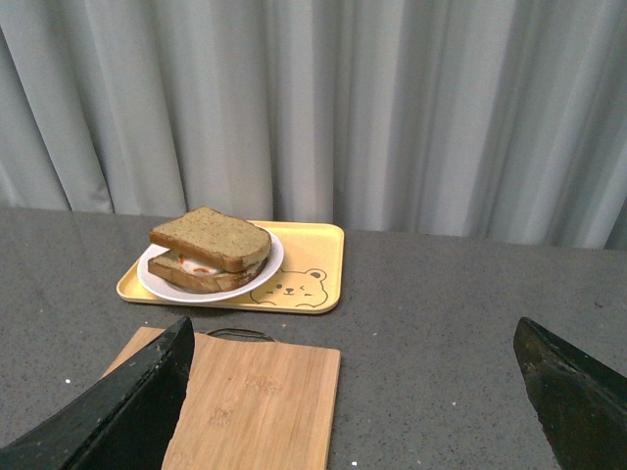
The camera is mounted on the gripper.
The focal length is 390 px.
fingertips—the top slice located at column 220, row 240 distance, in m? The gap is 0.447 m.
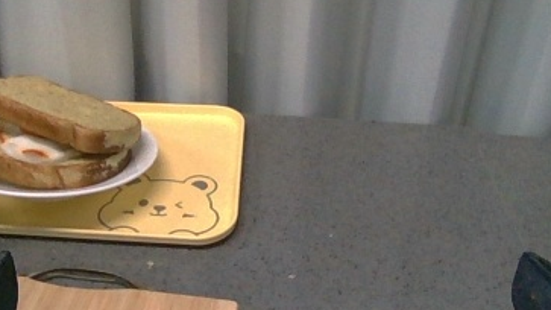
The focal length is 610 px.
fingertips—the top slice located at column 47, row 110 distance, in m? The gap is 0.440 m.
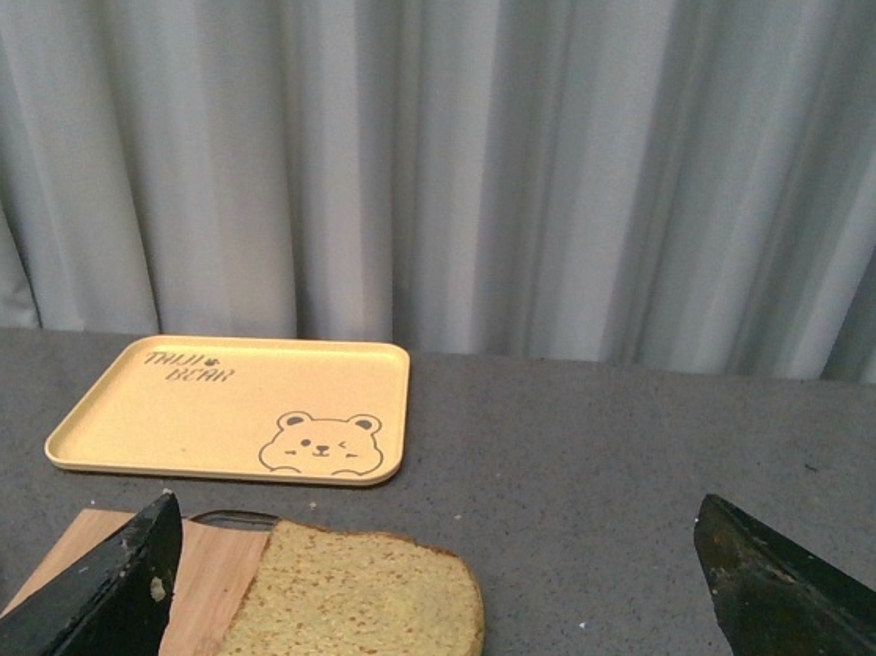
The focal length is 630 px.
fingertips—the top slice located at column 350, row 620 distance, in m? The gap is 0.293 m.
